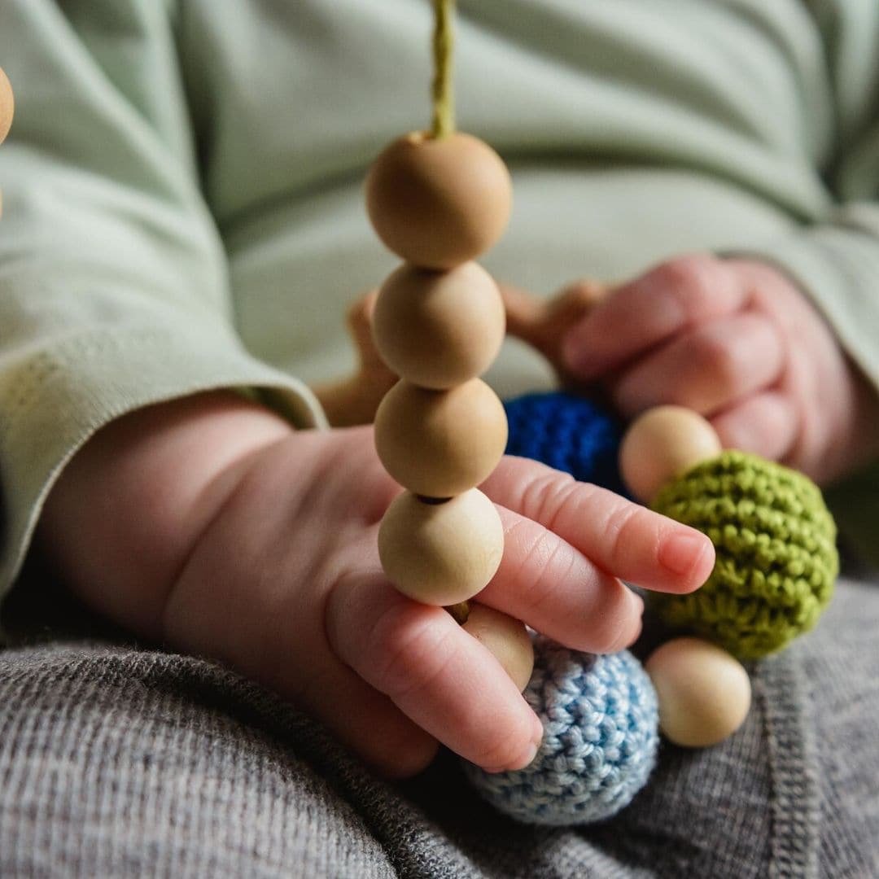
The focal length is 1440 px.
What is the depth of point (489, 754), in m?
0.218
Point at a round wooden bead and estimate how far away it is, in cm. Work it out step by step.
Position in the image: (439, 198)
Opposite edges: (366, 197), (511, 200)
Apparent span = √((511 − 366)² + (200 − 197)²) = 145 px
Real span ≈ 1.8 cm
Distance from the camera = focal length × real span / apparent span = 1440 × 1.8 / 145 = 17.9 cm
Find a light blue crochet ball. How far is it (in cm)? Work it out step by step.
Position in the image: (580, 739)
Opposite edges: (535, 822), (627, 651)
Apparent span = √((627 − 535)² + (822 − 651)²) = 194 px
Real span ≈ 3.2 cm
Distance from the camera = focal length × real span / apparent span = 1440 × 3.2 / 194 = 23.8 cm
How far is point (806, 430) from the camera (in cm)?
33.4
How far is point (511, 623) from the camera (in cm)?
23.4
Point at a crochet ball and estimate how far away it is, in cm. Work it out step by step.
Position in the image: (754, 552)
Opposite edges: (741, 452), (764, 654)
Apparent span = √((764 − 741)² + (654 − 452)²) = 203 px
Real span ≈ 3.6 cm
Distance from the camera = focal length × real span / apparent span = 1440 × 3.6 / 203 = 25.5 cm
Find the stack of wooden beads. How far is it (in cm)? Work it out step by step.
Position in the image: (441, 365)
Opposite edges: (437, 137), (520, 687)
Apparent span = √((520 − 437)² + (687 − 137)²) = 556 px
Real span ≈ 7.4 cm
Distance from the camera = focal length × real span / apparent span = 1440 × 7.4 / 556 = 19.2 cm
